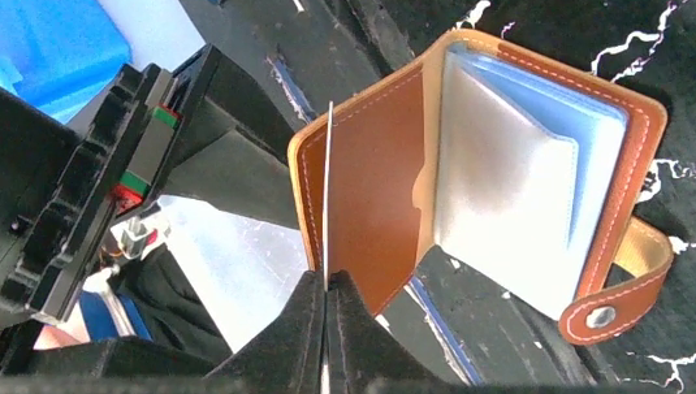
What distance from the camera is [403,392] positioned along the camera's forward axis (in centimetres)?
3.3

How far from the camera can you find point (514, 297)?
0.26 m

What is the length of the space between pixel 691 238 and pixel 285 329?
0.457 feet

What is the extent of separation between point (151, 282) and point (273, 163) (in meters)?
0.85

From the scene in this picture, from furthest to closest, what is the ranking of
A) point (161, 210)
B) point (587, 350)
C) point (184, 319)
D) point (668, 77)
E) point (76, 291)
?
1. point (184, 319)
2. point (161, 210)
3. point (587, 350)
4. point (668, 77)
5. point (76, 291)

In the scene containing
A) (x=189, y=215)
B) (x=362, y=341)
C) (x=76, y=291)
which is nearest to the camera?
(x=362, y=341)

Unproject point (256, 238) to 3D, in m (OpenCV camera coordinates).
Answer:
(-0.077, 0.035, 0.474)

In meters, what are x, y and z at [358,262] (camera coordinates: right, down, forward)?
(0.004, 0.023, 0.201)

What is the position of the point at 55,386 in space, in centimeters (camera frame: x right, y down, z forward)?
(-1.8, 1.1, 3.3)

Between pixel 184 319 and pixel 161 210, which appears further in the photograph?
pixel 184 319

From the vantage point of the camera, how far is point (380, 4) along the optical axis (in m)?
0.23

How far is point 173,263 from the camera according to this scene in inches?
35.84

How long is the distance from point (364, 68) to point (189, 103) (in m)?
0.12

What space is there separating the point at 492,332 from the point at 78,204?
0.21 metres

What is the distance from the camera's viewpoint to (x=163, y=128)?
157 mm

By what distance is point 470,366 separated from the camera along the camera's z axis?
1.019ft

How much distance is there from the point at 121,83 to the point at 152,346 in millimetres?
75

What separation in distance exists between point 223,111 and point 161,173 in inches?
1.21

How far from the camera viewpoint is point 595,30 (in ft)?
0.55

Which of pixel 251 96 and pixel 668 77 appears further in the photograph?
pixel 251 96

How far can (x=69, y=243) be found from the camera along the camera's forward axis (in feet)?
0.43

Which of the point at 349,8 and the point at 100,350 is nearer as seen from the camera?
the point at 100,350

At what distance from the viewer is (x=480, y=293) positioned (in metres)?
0.27
